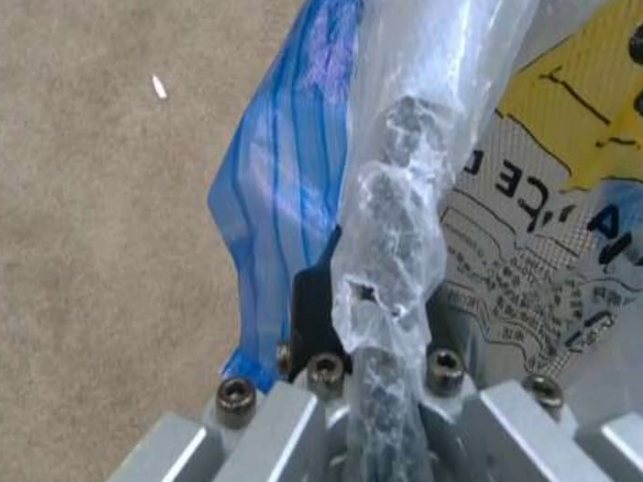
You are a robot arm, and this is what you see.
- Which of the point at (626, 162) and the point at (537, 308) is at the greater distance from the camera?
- The point at (537, 308)
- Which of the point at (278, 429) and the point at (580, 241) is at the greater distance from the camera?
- The point at (580, 241)
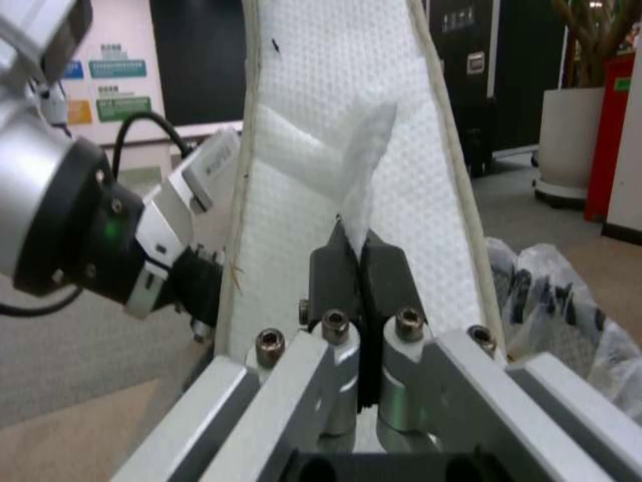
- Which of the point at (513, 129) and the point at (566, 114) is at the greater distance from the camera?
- The point at (513, 129)
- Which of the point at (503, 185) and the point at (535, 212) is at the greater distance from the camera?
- The point at (503, 185)
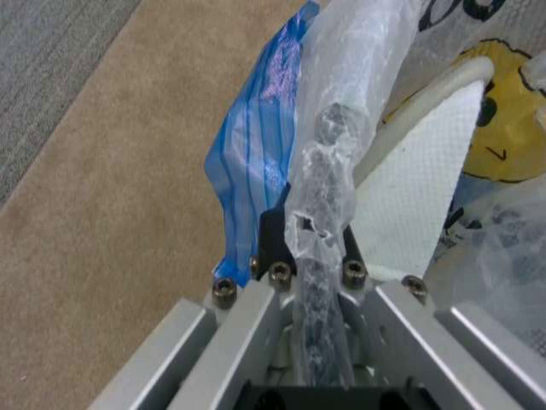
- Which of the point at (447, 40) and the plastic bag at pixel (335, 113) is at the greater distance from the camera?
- The point at (447, 40)
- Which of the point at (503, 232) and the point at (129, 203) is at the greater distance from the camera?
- The point at (129, 203)
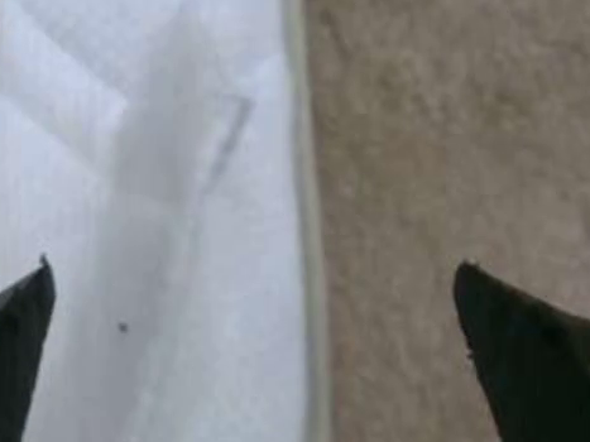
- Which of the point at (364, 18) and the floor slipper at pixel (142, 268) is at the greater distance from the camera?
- The point at (364, 18)
